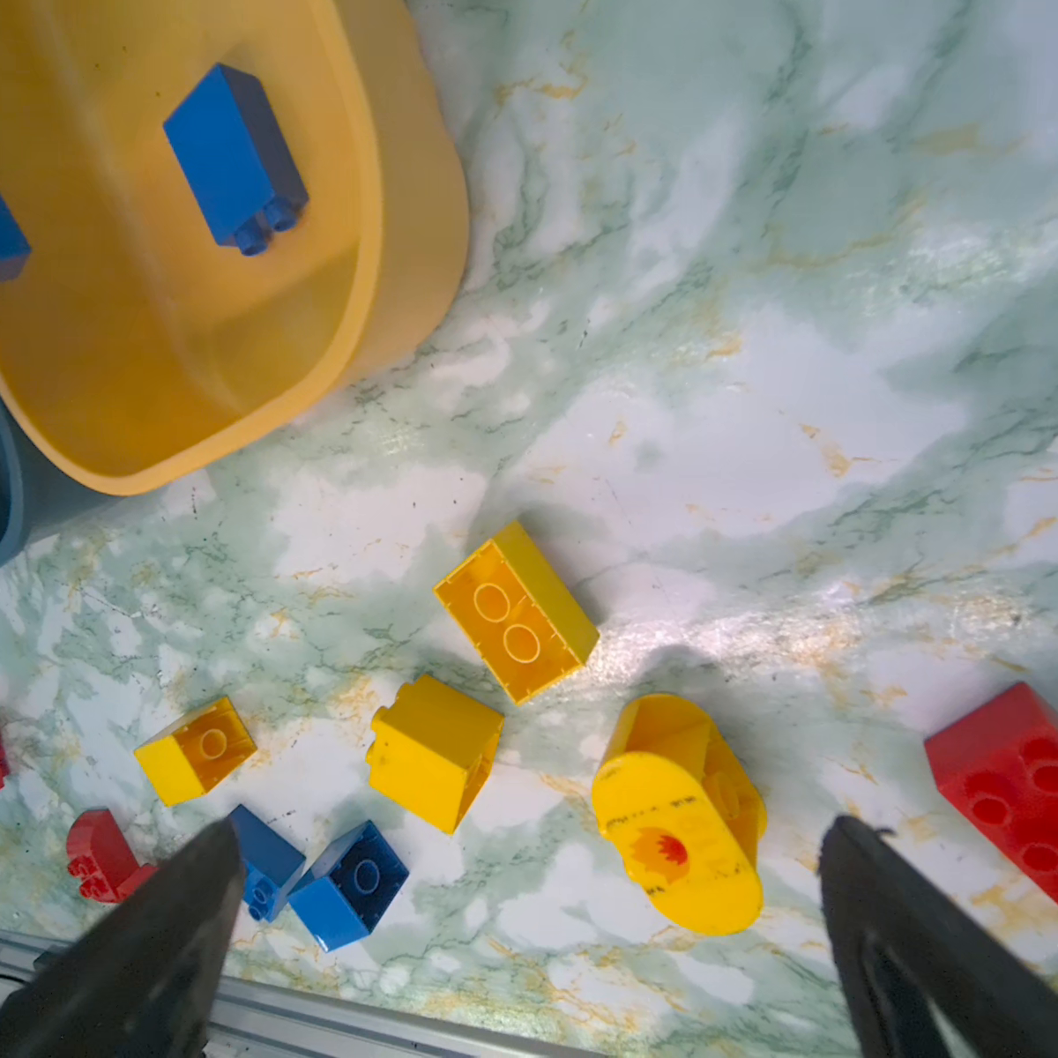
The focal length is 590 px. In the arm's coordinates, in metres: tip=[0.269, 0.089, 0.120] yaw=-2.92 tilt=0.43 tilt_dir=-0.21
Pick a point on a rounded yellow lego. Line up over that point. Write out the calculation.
Rounded yellow lego: pixel (678, 806)
Spot straight below the gripper: (650, 584)
Error right in the picture ≈ 0.017 m
Error up in the picture ≈ -0.054 m
Picture right, in the arm's axes = (cos(yaw), sin(yaw)) = (cos(-2.92), sin(-2.92)) = (-0.976, -0.220)
Picture up, in the arm's axes = (-sin(yaw), cos(yaw)) = (0.220, -0.976)
Move = error right × picture right + error up × picture up = 0.017 × (-0.976, -0.220) + (-0.054) × (0.220, -0.976) = (-0.028, 0.049) m
Target = tip + move = (0.269, 0.089) + (-0.028, 0.049) = (0.241, 0.138) m
Distance to move = √((-0.028)² + 0.049²) = 0.056 m
Lined up to begin with (within 0.02 m)? 0.056 ≥ 0.02, so no
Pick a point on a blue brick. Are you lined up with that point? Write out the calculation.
Blue brick: pixel (226, 134)
Spot straight below the gripper: (650, 584)
Error right in the picture ≈ -0.133 m
Error up in the picture ≈ 0.129 m
Picture right, in the arm's axes = (cos(yaw), sin(yaw)) = (cos(-2.92), sin(-2.92)) = (-0.976, -0.220)
Picture up, in the arm's axes = (-sin(yaw), cos(yaw)) = (0.220, -0.976)
Move = error right × picture right + error up × picture up = -0.133 × (-0.976, -0.220) + 0.129 × (0.220, -0.976) = (0.158, -0.097) m
Target = tip + move = (0.269, 0.089) + (0.158, -0.097) = (0.427, -0.008) m
Distance to move = √(0.158² + (-0.097)²) = 0.185 m
Lined up (within 0.02 m)? 0.185 ≥ 0.02, so no
